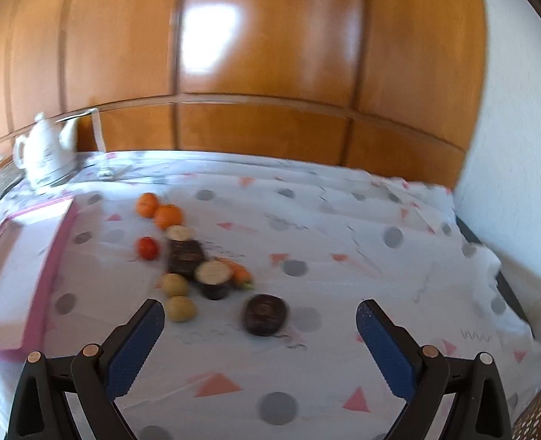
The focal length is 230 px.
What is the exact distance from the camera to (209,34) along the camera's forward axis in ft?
1.163

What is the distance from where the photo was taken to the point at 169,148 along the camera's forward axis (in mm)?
497

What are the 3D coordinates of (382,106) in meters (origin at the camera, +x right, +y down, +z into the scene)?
(0.250, -0.253, 0.435)

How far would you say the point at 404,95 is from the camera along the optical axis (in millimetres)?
411

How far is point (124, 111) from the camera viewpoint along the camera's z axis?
436 mm

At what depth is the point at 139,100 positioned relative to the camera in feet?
1.406

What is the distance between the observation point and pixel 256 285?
0.248 meters

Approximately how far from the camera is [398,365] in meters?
0.062

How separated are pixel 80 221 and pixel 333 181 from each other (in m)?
0.488

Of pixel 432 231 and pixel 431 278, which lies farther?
pixel 432 231

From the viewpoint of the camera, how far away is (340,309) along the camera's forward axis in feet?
0.757

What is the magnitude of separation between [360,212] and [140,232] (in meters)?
0.350

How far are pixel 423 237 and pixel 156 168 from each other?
513mm

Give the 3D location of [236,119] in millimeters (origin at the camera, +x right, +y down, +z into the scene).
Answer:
(-71, -216, 465)

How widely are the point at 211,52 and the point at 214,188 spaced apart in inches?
11.43

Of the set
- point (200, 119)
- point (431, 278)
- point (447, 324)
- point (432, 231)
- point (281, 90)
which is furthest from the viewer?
point (200, 119)

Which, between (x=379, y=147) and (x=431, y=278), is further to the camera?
(x=379, y=147)

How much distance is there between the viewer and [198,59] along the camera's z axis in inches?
15.22

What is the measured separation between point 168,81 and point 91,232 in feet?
1.155

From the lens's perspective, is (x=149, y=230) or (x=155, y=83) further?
(x=155, y=83)

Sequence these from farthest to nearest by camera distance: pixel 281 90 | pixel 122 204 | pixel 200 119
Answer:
pixel 200 119, pixel 281 90, pixel 122 204

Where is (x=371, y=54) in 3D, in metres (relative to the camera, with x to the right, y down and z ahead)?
(0.218, -0.351, 0.371)

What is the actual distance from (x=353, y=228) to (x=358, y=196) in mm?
98
